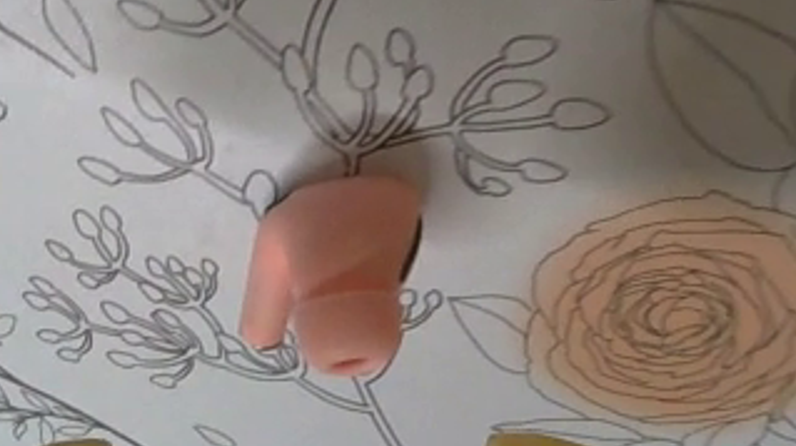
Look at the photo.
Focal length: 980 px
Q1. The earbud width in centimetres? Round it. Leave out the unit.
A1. 2

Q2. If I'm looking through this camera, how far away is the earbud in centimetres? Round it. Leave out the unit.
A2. 11

